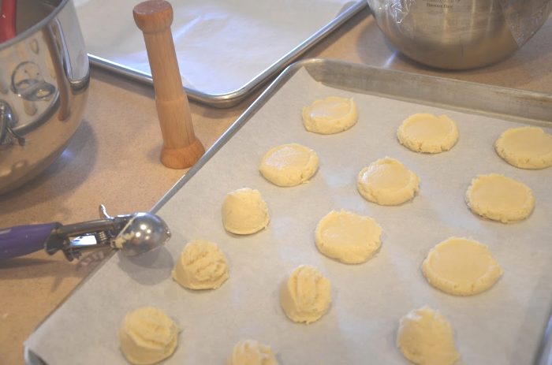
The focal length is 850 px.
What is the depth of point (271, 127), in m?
0.794
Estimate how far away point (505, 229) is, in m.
0.682
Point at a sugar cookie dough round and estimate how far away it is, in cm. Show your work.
Pixel: (460, 267)
Edge pixels: (422, 263), (501, 271)
Apparent size = sqrt((501 - 422)^2 + (271 - 263)^2) = 79 px
Actual size: about 6.1 cm
Distance from the camera = focal length * actual size / apparent size = 850 * 6.1 / 79 = 65.6 cm
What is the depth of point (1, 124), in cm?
64.3
